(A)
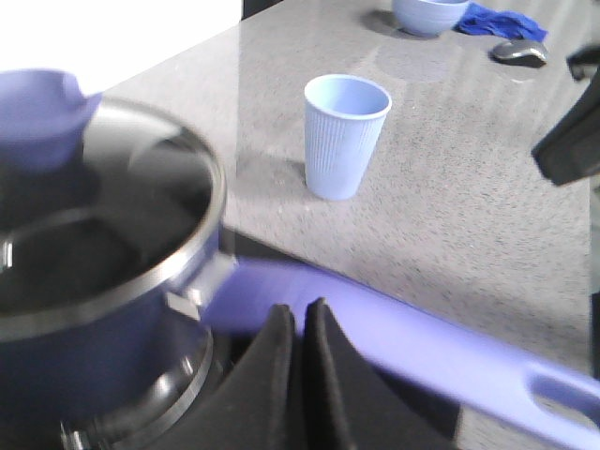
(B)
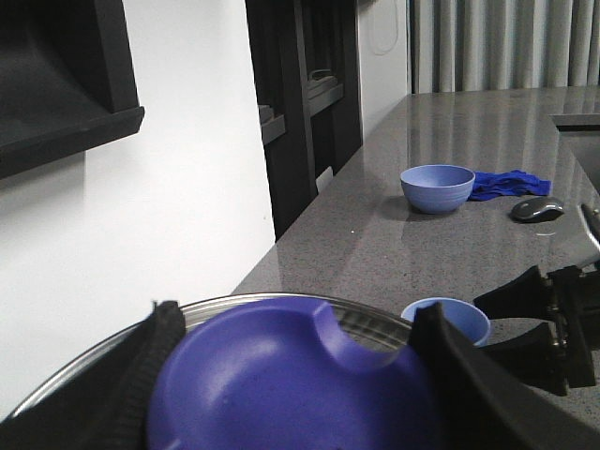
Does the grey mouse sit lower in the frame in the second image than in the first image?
Yes
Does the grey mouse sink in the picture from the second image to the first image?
No
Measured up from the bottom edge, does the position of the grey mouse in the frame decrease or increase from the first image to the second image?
Decrease
